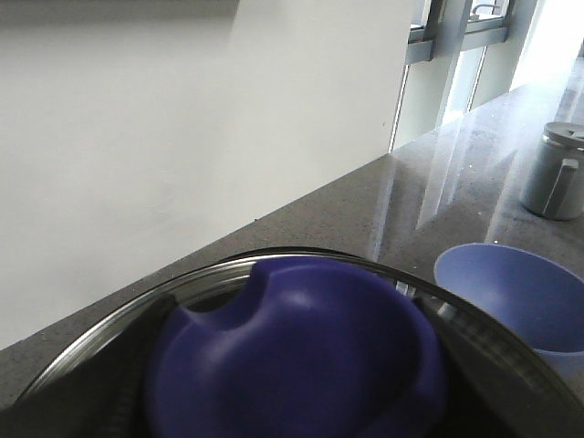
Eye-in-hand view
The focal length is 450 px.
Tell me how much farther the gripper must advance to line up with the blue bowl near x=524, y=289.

0.32 meters

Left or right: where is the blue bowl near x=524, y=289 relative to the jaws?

right

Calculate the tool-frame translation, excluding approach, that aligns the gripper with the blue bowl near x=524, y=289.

right 0.25 meters and down 0.19 meters

